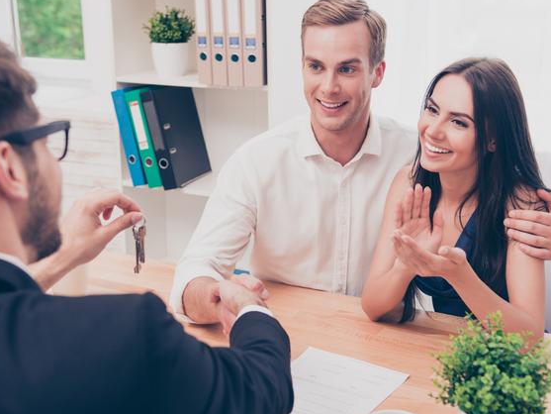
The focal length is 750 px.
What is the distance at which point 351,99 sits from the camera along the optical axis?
79.9 inches

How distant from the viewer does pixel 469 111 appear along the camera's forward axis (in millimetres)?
1738

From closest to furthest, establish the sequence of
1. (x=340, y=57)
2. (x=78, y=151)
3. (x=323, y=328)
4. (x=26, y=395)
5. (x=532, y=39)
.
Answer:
(x=26, y=395) < (x=323, y=328) < (x=340, y=57) < (x=532, y=39) < (x=78, y=151)

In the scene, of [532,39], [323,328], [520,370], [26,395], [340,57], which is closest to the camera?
[26,395]

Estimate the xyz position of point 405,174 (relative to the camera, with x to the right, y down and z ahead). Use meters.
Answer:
(0.33, -0.08, 1.93)

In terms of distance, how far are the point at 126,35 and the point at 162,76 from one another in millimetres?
240

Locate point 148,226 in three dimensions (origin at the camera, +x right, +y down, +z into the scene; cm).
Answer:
(-57, 9, 337)

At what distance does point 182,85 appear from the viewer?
290 centimetres

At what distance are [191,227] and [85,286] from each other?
1.74 m

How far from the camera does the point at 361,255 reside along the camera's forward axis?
6.70 feet

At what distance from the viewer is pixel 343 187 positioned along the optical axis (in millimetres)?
2028

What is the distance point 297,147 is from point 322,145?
0.07 meters

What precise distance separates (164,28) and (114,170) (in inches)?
24.8

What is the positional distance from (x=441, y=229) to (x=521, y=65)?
106 centimetres

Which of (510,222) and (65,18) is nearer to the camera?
(510,222)

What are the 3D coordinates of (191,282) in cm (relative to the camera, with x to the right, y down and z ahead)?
(-19, 17, 170)

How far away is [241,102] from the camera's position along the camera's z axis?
124 inches

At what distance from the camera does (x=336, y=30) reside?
2013 millimetres

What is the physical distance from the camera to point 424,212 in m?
1.75

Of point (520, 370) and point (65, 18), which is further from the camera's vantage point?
point (65, 18)

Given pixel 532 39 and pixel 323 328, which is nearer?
pixel 323 328

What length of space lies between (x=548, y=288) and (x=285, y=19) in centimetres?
135

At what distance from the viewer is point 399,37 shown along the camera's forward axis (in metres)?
2.68
